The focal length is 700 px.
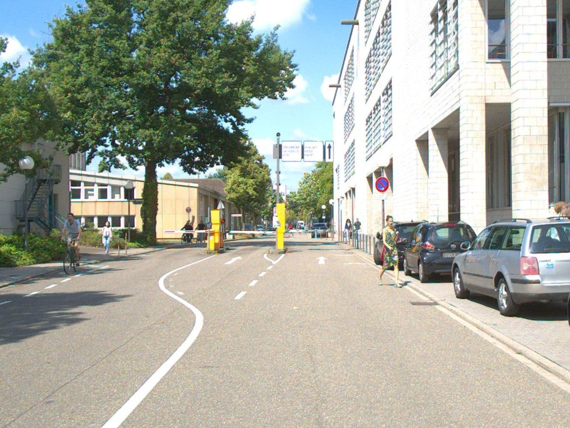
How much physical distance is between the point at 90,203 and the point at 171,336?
57549 millimetres

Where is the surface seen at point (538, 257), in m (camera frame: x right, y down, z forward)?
(3.80, 0.63, 10.38)

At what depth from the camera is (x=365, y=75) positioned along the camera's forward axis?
53.9 metres

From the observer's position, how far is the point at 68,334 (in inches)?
379

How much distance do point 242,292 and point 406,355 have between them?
7.73 m

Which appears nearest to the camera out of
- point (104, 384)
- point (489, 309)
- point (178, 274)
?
point (104, 384)

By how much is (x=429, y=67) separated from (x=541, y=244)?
17.5 m

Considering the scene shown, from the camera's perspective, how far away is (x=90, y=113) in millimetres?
40835

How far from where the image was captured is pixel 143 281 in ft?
62.3

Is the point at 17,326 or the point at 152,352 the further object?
the point at 17,326

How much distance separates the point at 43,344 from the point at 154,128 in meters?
35.3

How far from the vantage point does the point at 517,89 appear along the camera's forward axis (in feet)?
52.3

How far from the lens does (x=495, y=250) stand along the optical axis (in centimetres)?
1163

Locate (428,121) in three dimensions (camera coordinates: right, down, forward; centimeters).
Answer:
(563, -346, 2738)

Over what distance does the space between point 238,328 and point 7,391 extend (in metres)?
4.16

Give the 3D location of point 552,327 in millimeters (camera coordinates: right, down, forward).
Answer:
(3828, 1547, 9894)

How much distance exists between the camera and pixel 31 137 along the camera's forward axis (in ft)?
90.9

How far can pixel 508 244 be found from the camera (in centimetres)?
1138

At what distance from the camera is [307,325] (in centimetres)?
1040

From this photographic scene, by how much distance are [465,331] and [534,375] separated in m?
2.91

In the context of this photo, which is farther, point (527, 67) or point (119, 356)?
point (527, 67)

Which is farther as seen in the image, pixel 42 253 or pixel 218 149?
pixel 218 149

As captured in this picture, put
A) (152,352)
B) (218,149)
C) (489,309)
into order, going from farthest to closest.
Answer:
(218,149) → (489,309) → (152,352)
